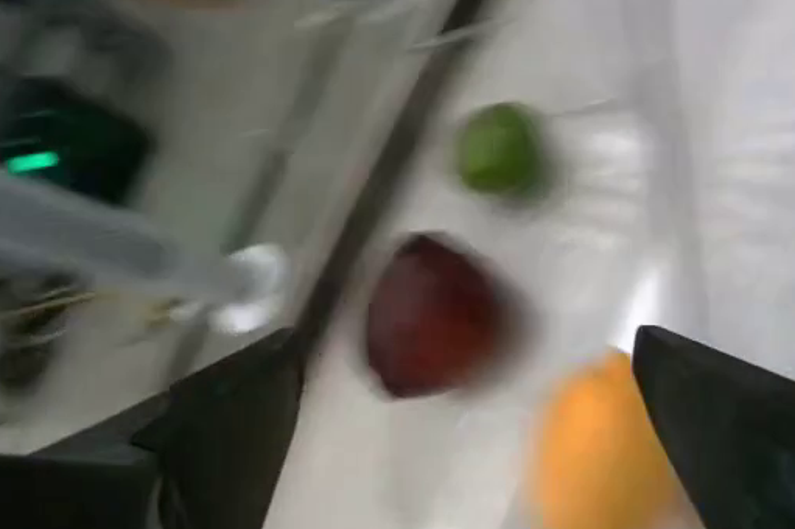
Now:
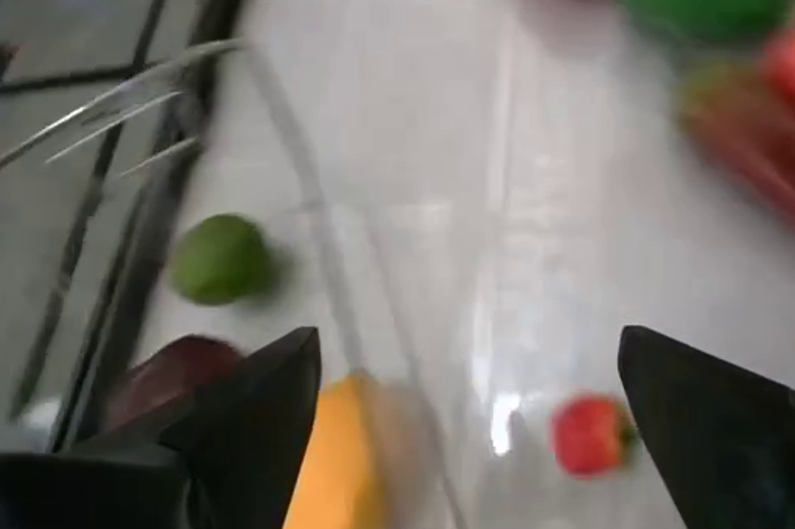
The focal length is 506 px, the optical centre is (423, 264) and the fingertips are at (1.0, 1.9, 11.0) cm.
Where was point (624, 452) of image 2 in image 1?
out of view
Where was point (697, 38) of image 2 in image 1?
out of view
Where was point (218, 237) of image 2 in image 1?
[494, 130]
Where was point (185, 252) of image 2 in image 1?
[464, 136]
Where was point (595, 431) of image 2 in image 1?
out of view
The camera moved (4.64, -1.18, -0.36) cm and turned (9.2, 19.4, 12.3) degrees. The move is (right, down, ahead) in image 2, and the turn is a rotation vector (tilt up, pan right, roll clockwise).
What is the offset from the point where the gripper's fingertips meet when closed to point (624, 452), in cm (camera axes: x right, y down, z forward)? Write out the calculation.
Same point in image 1: out of view, so can't triangulate
Estimated depth ≈ 18.7 cm
Right of the camera = (x - centre x) · depth / focal length = (624 - 423) · 18.7 / 506 = 7.4 cm
Down from the camera = (y - centre y) · depth / focal length = (452 - 264) · 18.7 / 506 = 6.9 cm
Offset = (right, down, depth) - fingertips = (7.4, 6.9, 18.7) - (1.0, 1.9, 11.0) = (6.4, 5.0, 7.7) cm
Would closing now pinch that exact spot? no
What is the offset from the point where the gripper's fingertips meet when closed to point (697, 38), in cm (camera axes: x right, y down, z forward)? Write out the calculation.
Same point in image 1: out of view, so can't triangulate
Estimated depth ≈ 23.3 cm
Right of the camera ≈ 12.8 cm
Down from the camera ≈ -10.6 cm
Offset = (right, down, depth) - fingertips = (12.8, -10.6, 23.3) - (1.0, 1.9, 11.0) = (11.8, -12.5, 12.3) cm
Would closing now pinch that exact spot? no
